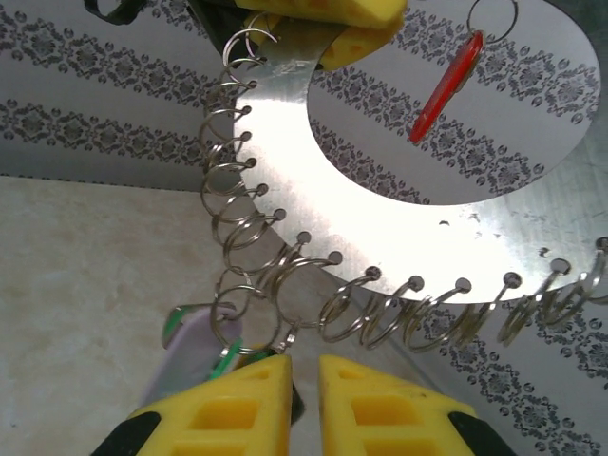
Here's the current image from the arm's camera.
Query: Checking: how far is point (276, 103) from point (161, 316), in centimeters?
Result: 43 cm.
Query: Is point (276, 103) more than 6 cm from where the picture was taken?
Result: Yes.
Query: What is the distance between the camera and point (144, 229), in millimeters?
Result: 634 mm.
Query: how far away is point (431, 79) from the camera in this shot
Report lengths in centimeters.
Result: 66 cm.
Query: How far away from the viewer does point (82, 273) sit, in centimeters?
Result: 49 cm.
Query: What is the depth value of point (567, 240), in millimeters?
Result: 95 mm.
